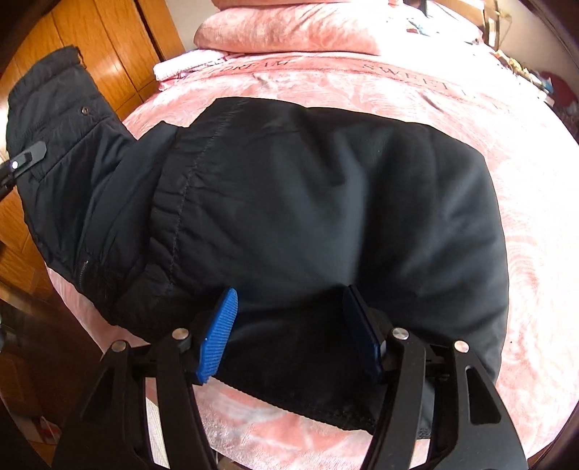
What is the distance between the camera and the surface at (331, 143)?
129 mm
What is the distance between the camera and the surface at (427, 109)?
235 mm
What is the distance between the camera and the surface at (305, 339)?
107 mm
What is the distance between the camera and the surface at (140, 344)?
136 mm
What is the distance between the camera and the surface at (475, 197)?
104 mm
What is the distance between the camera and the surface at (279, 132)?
137 mm
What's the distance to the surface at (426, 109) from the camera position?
235 mm
